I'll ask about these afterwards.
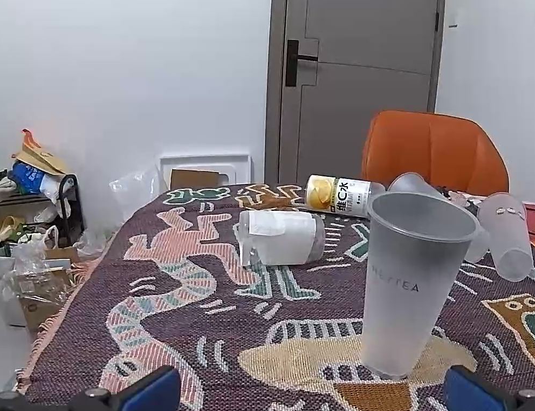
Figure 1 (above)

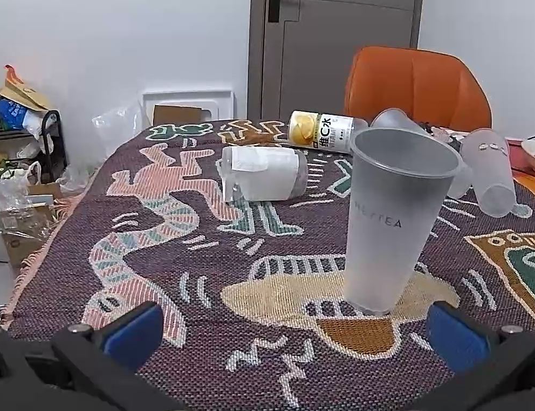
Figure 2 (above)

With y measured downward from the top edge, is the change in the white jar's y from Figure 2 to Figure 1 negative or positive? positive
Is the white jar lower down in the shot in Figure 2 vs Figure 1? no
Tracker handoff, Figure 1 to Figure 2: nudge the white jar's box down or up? up
